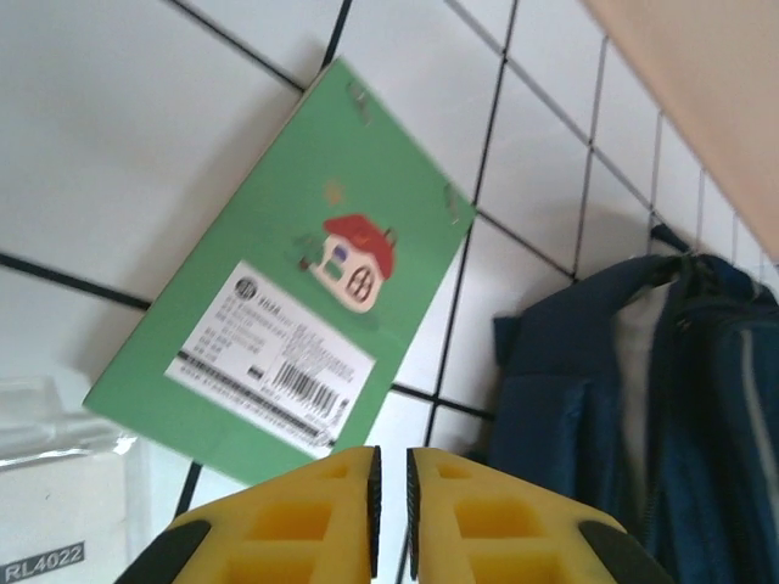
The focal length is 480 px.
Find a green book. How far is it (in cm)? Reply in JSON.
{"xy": [258, 368], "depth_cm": 15.5}
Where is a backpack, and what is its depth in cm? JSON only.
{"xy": [639, 396], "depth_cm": 21.6}
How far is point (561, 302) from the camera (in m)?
0.255
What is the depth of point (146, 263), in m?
0.150
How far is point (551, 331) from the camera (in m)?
0.241
